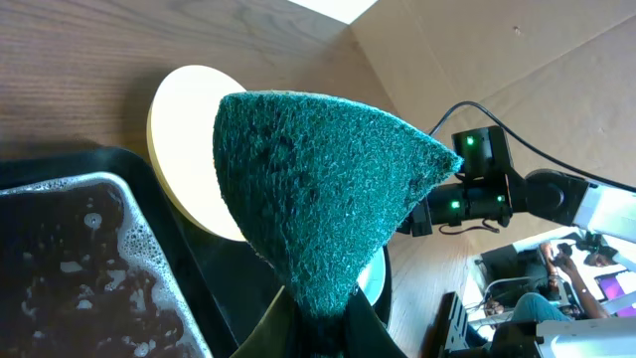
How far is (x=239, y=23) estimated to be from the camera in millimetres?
535

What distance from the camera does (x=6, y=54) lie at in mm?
251

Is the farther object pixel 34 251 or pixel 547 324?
pixel 547 324

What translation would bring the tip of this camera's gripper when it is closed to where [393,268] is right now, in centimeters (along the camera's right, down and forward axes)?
(12.8, 12.1, 46.9)

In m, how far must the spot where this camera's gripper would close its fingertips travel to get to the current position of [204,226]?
0.203

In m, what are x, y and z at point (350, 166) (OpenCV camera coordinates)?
(0.007, -0.003, 0.078)

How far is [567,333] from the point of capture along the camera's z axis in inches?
16.18

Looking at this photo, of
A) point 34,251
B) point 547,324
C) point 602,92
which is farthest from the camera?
point 602,92

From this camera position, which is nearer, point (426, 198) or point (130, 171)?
point (130, 171)

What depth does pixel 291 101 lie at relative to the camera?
0.078 m

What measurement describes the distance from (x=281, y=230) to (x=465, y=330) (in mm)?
685

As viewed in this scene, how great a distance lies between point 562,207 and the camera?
0.384 m

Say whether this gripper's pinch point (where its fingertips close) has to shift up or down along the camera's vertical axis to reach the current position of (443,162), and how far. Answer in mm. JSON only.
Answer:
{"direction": "up", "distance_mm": 38}

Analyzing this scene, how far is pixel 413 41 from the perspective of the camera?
3.032 feet

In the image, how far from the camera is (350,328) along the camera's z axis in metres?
0.065

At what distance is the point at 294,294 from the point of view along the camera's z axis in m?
0.077

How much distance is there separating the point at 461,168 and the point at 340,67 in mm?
468

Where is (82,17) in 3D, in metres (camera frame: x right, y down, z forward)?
(-0.235, -0.161, 0.316)

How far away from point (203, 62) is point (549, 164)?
2.781ft

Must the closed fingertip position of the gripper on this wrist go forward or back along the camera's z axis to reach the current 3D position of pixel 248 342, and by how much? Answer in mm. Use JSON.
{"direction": "back", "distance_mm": 36}

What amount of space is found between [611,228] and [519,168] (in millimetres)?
526

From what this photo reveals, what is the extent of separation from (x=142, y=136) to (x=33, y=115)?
8.1 centimetres

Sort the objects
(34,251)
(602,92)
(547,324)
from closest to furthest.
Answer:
(34,251) < (547,324) < (602,92)

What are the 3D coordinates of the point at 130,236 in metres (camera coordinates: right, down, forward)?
(-0.150, 0.044, 0.253)

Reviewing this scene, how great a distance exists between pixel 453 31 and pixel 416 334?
0.770m

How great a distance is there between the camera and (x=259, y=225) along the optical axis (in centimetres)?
8.0

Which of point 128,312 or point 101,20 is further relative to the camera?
point 101,20
